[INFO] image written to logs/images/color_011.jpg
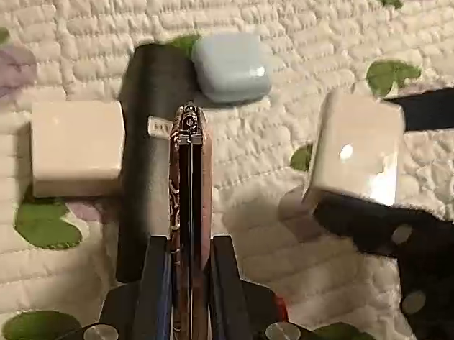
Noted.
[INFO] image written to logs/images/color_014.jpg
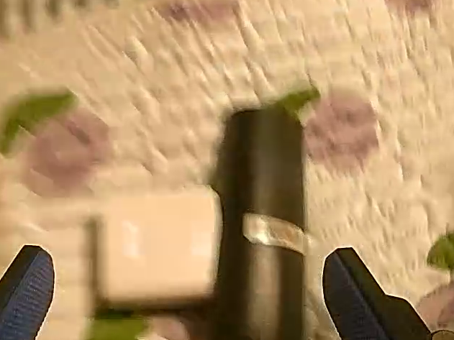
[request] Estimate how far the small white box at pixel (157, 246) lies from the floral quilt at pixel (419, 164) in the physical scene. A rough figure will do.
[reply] About 0.14 meters, straight-line.
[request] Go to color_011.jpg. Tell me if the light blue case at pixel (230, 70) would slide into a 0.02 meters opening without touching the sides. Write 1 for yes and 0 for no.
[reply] 0
